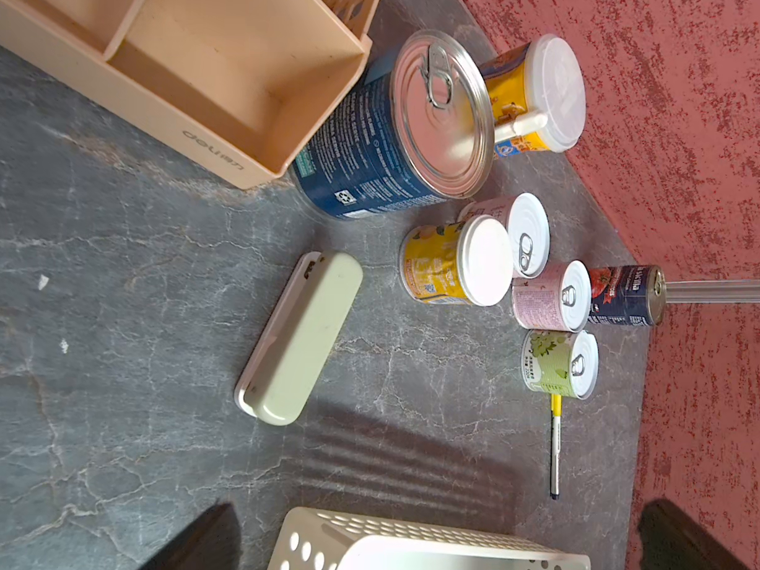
Horizontal alignment with the translucent lid @ (552, 67) requires moving which way, left or right?
1: right 2: left
1
Left or right: which way must the jaws travel to line up with the blue-labelled can @ (400, 150)?
1: right 2: left
2
What's the approach distance from the fingertips to the translucent lid @ (552, 67)?
1: 39 centimetres 2: 22 centimetres 3: 67 centimetres 4: 115 centimetres
2
Would the blue-labelled can @ (400, 150) remain out ahead of the end effector after it moves 10 centimetres forward?
1: No 2: Yes
2
